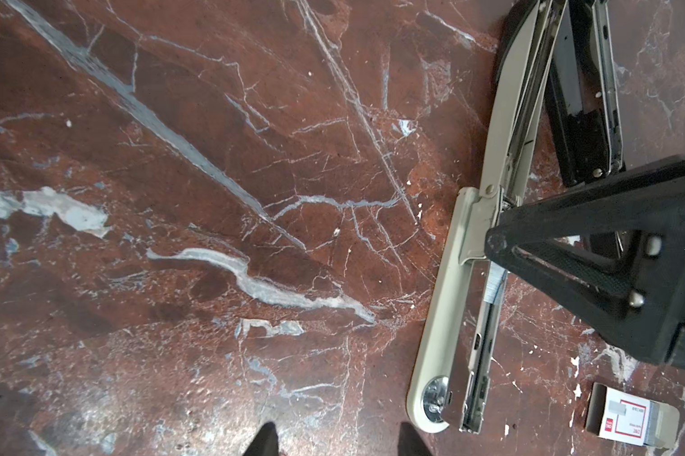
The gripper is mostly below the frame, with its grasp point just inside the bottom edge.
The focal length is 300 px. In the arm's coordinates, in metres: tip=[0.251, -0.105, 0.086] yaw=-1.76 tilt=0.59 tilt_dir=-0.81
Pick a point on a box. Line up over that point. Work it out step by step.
Box: pixel (633, 420)
Spot straight below the gripper: (281, 367)
Gap right in the image ~ 0.310 m
Gap up in the image ~ -0.075 m
Image right, in the arm's axes = (cos(yaw), sin(yaw)) = (cos(-1.76), sin(-1.76)) = (-0.188, -0.982)
Image up, in the arm's axes = (-sin(yaw), cos(yaw)) = (0.982, -0.188)
Move = gap right * image right + gap up * image up = 0.310 * (-0.188, -0.982) + (-0.075) * (0.982, -0.188) = (-0.132, -0.290) m
Target = tip + move = (0.251, -0.105) + (-0.132, -0.290) = (0.119, -0.395) m
Distance to move = sqrt((-0.132)**2 + (-0.290)**2) = 0.319 m
Already lined up (within 0.02 m)? 0.319 >= 0.02, so no
